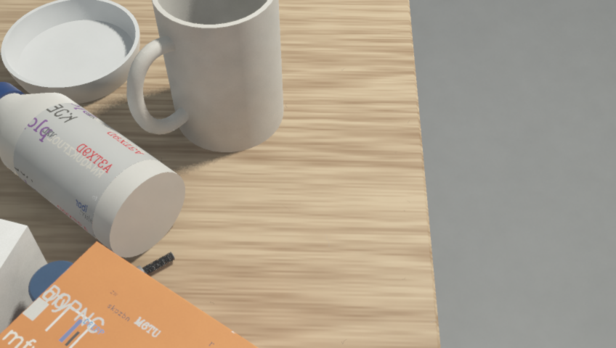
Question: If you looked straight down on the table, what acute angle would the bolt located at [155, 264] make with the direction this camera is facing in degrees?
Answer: ~56 degrees

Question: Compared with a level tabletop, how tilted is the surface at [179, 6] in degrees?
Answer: ~90 degrees

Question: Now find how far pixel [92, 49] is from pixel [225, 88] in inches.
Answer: ~6.3 inches

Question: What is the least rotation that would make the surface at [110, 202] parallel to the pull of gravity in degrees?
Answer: ~55 degrees

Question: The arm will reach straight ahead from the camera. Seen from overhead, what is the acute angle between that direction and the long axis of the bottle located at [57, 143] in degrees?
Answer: ~50 degrees

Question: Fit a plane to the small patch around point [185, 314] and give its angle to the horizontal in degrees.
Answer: ~0 degrees

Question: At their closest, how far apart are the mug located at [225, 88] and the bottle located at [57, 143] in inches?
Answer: ~0.5 inches

